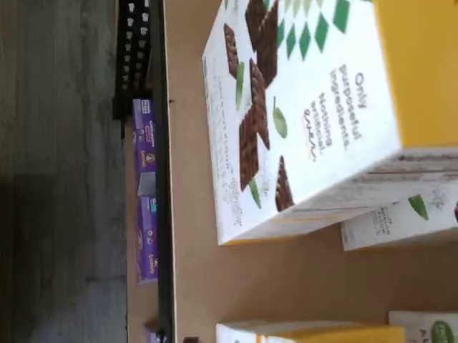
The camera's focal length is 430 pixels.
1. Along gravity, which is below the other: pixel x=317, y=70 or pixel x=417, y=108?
It's pixel x=317, y=70.
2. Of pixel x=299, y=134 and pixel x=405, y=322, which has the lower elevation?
Pixel x=405, y=322 is lower.
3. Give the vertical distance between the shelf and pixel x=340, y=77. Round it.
Its height is 0.18 metres.
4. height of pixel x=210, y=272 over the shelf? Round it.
Its height is 0.00 metres.
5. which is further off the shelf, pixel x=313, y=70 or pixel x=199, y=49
It's pixel x=313, y=70.
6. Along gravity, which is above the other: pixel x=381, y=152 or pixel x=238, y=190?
Pixel x=381, y=152 is higher.
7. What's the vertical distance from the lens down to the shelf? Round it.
It's 0.28 metres up.
